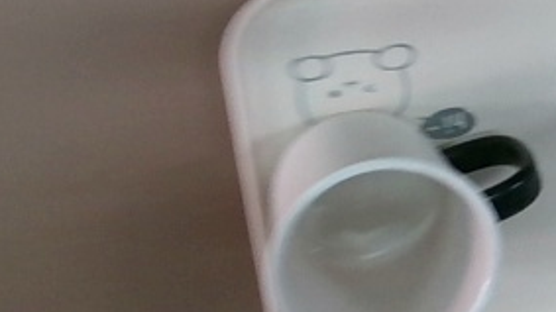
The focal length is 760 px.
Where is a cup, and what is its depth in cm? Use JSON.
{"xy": [384, 244], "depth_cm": 40.1}
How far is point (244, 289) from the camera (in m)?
0.397
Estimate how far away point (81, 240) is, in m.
0.374
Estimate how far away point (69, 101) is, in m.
0.352
